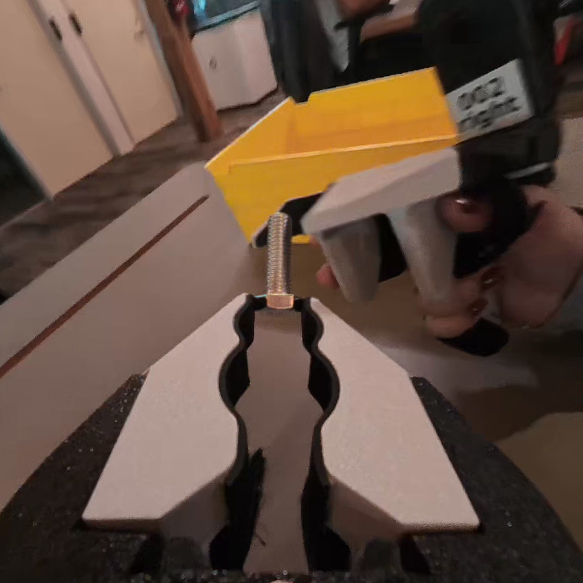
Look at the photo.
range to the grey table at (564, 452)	202mm
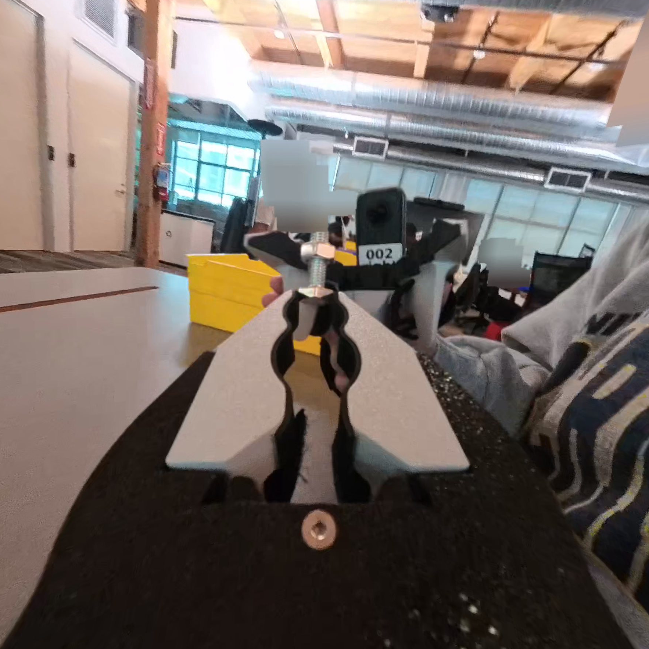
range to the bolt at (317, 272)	141mm
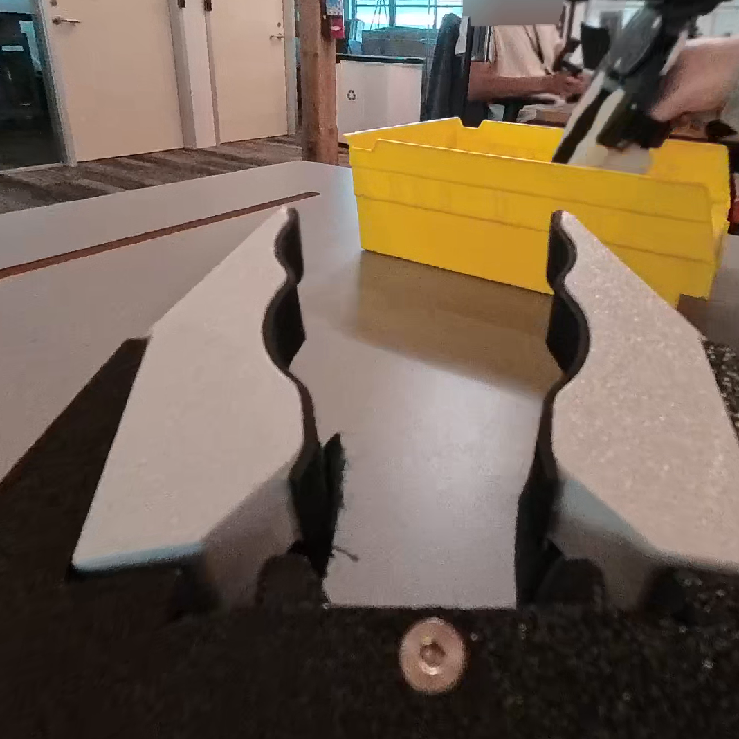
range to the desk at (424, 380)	314mm
